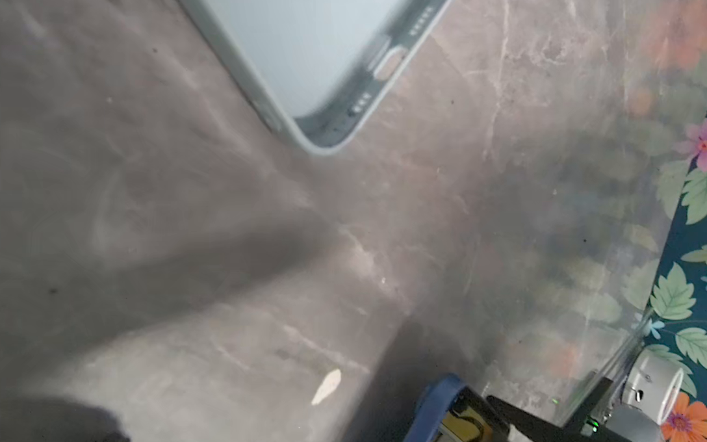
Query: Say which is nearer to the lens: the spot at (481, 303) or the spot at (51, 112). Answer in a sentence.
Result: Pretty sure it's the spot at (51, 112).
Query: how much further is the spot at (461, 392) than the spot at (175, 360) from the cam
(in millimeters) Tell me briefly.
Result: Around 78 millimeters deeper.
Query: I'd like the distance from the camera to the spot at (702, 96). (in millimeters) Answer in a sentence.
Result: It's roughly 522 millimeters from the lens.
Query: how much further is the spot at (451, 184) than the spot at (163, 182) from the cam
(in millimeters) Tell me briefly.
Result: Estimated 86 millimeters.
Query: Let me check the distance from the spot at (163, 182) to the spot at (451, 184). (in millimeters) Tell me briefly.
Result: 115 millimeters or so.
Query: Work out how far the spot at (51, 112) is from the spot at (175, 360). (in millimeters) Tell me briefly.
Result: ~57 millimeters
